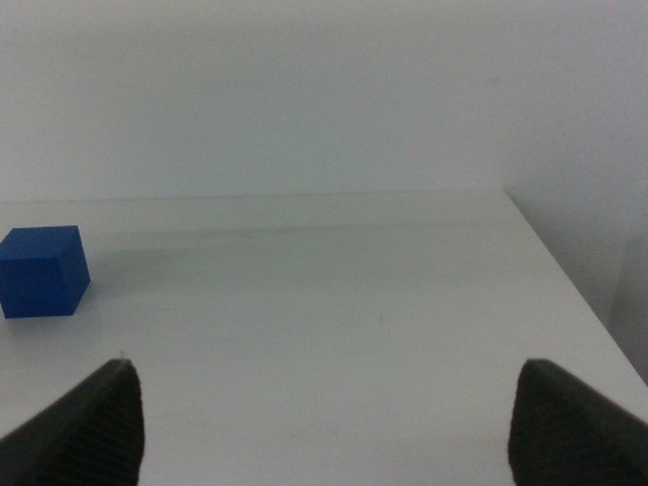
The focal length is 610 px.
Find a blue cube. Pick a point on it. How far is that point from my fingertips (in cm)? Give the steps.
Where the fingertips would meet: pixel (323, 410), depth ≈ 11.9 cm
Blue cube: pixel (38, 263), depth ≈ 43.5 cm
Forward = object depth - fingertip depth = 43.5 - 11.9 = 31.6 cm
Right of the fingertips ≈ -18.3 cm
Down from the fingertips ≈ -1.9 cm
Distance = sqrt(forward^2 + right^2 + down^2) = sqrt(31.6^2 + (-18.3)^2 + (-1.9)^2) = 36.6 cm
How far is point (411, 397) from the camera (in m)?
0.368
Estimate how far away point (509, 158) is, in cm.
62.8
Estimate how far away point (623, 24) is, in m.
0.565
